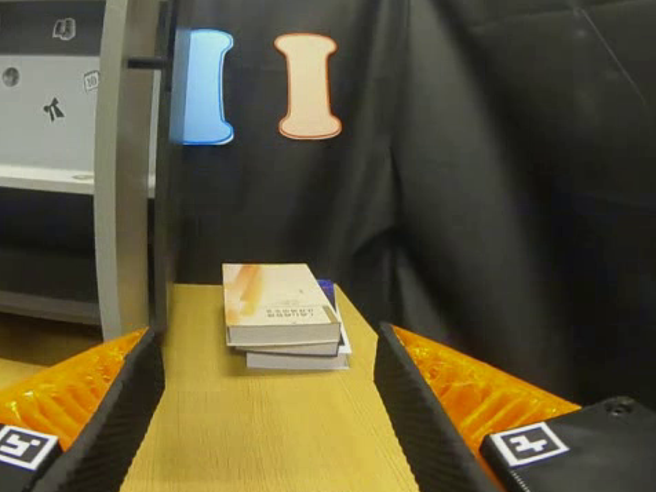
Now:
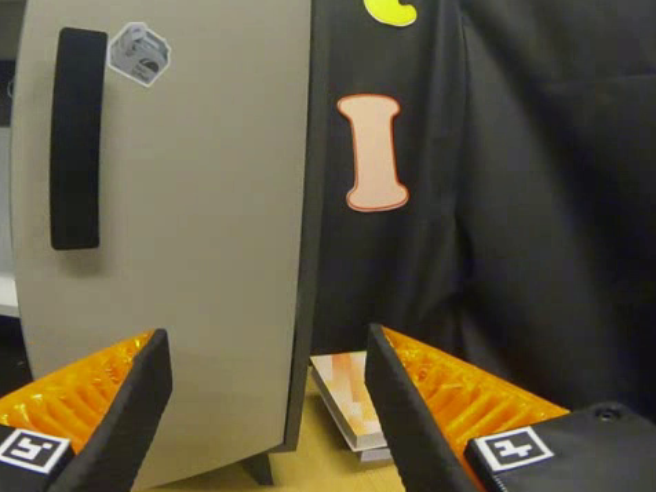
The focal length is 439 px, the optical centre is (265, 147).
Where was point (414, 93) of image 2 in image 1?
[355, 35]
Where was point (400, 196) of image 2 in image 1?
[333, 127]
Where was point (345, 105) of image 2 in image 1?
[281, 42]
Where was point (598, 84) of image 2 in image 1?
[521, 22]
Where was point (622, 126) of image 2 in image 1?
[542, 60]
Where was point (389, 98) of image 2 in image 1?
[326, 38]
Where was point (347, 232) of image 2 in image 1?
[278, 157]
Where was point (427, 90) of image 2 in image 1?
[371, 34]
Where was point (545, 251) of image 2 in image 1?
[471, 186]
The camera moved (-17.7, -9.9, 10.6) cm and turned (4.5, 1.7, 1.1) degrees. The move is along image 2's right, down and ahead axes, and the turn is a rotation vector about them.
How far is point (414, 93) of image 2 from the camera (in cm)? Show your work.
Match in image 1: (355, 35)
Lens distortion: too large to triangulate
Estimated depth ≈ 105.7 cm
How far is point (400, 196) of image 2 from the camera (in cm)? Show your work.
Match in image 1: (333, 127)
Lens distortion: too large to triangulate
Estimated depth ≈ 99.4 cm
